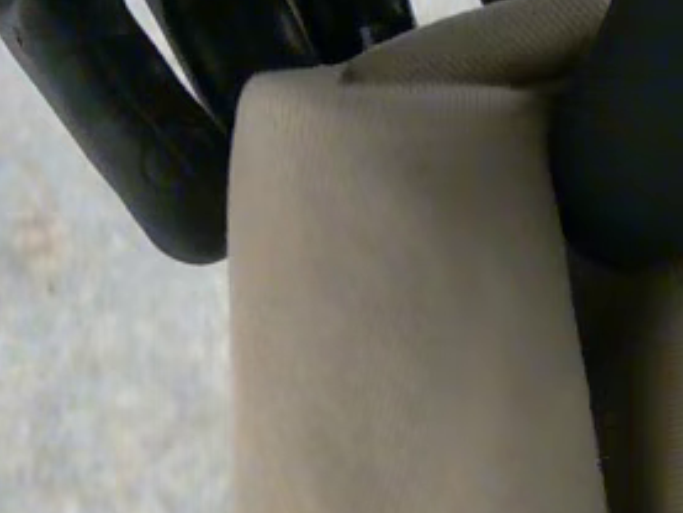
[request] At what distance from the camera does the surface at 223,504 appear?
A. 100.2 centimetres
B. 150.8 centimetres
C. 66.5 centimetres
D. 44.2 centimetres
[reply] C
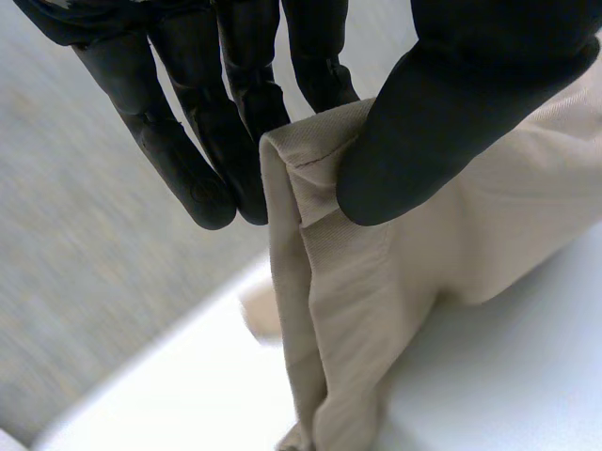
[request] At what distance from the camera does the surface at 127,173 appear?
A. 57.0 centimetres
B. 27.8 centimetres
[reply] A
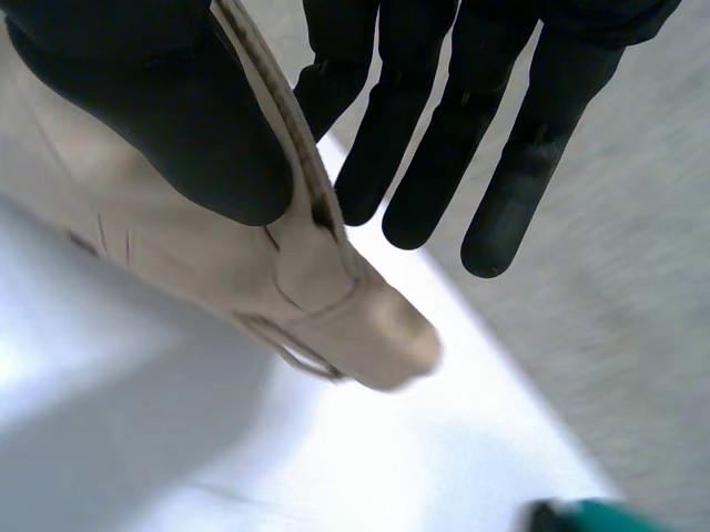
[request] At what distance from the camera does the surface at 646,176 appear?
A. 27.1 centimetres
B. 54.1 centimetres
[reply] B
